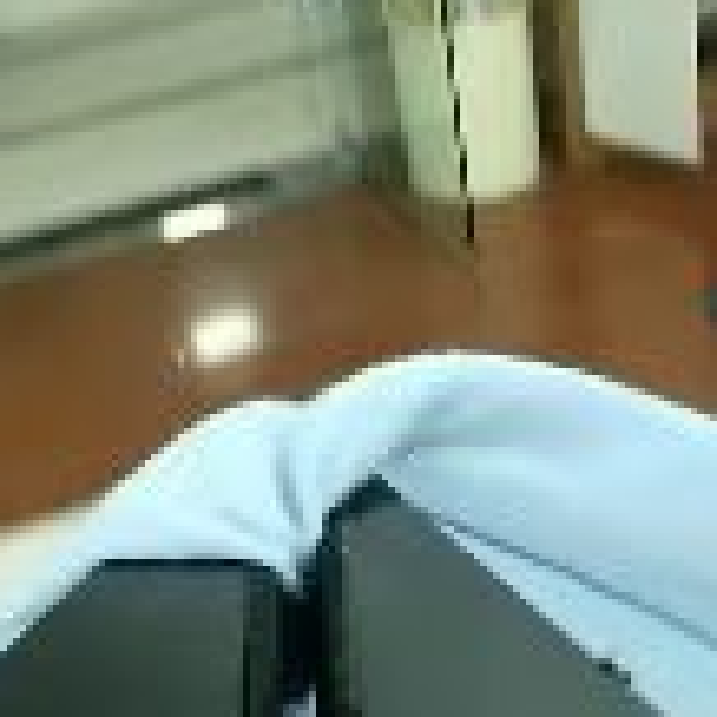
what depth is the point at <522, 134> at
Approximately 2.98 metres
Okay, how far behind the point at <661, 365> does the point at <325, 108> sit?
Approximately 0.68 metres
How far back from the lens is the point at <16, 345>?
Approximately 2.77 metres
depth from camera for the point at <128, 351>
Approximately 2.69 metres
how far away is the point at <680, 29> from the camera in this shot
Approximately 2.75 metres
